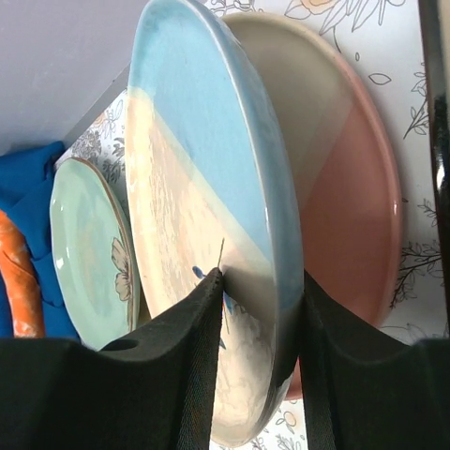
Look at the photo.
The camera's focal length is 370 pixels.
Give me the depth of the floral table cover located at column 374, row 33. Give it in millimeters. 148 mm
Distance the end effector must still advance to draw level with the plate located at column 93, row 253 in millimeters? 138 mm
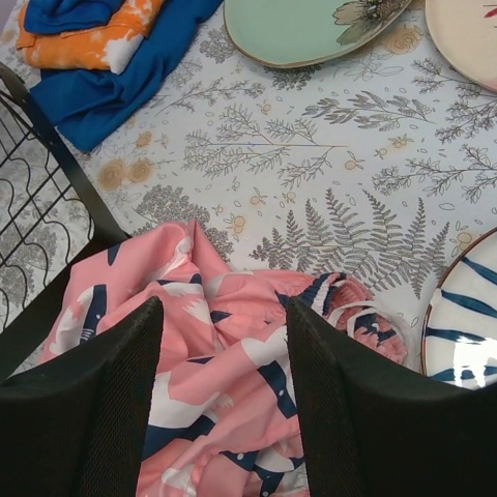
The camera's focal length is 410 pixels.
Give me the depth of the pink patterned cloth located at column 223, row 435. Give it in millimeters. 249 mm
Distance the end effector must still advance to draw level with the blue-striped plate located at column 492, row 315 in millimeters? 58 mm
